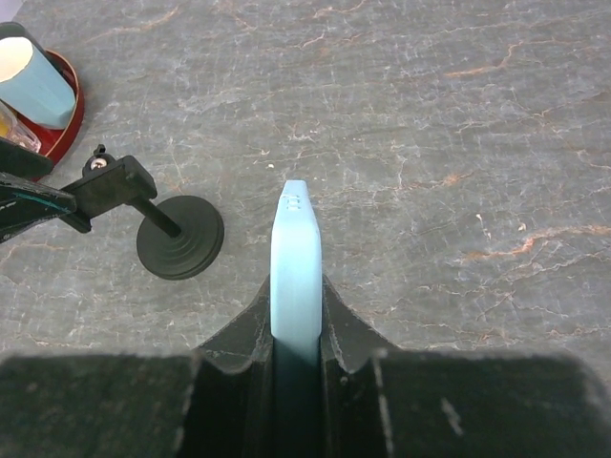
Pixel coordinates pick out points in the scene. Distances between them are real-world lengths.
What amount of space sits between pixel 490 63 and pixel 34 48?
24.31 inches

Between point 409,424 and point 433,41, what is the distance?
62.0 centimetres

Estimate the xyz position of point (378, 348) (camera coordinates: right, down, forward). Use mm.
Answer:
(16, 25, 77)

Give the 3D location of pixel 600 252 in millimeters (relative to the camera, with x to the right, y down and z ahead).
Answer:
(321, 24, 400)

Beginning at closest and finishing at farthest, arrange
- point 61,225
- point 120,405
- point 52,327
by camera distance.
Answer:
point 120,405, point 52,327, point 61,225

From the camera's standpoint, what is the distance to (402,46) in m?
0.55

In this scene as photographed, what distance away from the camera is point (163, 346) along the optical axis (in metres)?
0.43

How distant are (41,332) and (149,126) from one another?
314mm

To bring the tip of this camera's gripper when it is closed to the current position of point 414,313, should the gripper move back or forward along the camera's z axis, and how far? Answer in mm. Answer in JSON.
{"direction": "forward", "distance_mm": 254}

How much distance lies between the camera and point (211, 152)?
0.52 metres

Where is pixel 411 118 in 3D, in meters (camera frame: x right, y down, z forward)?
(0.145, -0.149, 0.499)

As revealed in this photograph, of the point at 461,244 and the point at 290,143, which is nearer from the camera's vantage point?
the point at 461,244

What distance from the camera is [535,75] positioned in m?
0.50

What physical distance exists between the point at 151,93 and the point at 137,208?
0.974 ft

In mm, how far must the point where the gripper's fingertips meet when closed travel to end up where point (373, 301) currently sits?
282

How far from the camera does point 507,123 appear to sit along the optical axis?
1.562 feet

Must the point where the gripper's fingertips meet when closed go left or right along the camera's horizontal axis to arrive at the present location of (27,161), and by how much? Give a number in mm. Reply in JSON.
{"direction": "left", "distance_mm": 209}

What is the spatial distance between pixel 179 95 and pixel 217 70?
0.07 m

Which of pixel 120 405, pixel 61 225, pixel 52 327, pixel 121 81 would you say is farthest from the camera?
pixel 121 81

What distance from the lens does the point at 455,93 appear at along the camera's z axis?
0.51m

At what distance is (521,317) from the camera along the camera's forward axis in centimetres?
38.6

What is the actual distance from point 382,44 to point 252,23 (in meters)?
0.22

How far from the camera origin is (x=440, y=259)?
42.1cm

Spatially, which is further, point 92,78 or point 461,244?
point 92,78

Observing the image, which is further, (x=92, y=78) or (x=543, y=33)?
(x=92, y=78)

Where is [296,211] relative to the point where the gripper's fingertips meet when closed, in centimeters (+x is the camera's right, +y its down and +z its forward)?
(0.0, -2.6, -4.4)

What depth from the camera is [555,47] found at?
51.2 cm
